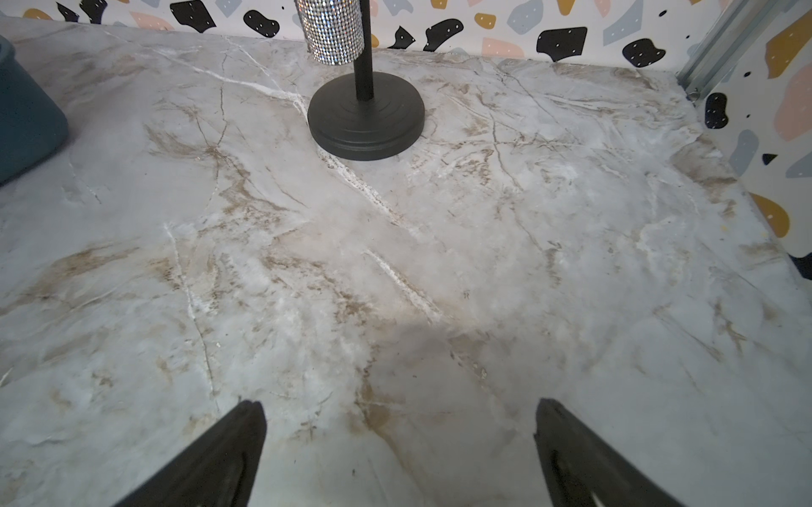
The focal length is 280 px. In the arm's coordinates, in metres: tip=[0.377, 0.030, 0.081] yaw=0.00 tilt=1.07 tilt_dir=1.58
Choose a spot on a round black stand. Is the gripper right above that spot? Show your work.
Round black stand: pixel (365, 120)
Spot straight below the gripper: (402, 432)
Error right in the picture ≈ -0.034 m
Error up in the picture ≈ 0.220 m
Picture right, in the arm's axes = (cos(yaw), sin(yaw)) = (cos(0.00), sin(0.00)) = (1.000, 0.000)
Picture up, in the arm's axes = (-sin(yaw), cos(yaw)) = (0.000, 1.000)
Move = error right · picture right + error up · picture up = -0.034 · (1.000, 0.000) + 0.220 · (0.000, 1.000) = (-0.034, 0.220) m
Goal = tip + move = (0.377, 0.030) + (-0.034, 0.220) = (0.343, 0.250) m
Length of the move = √((-0.034)² + 0.220²) = 0.223 m
Lined up (within 0.02 m)? 0.223 ≥ 0.02, so no
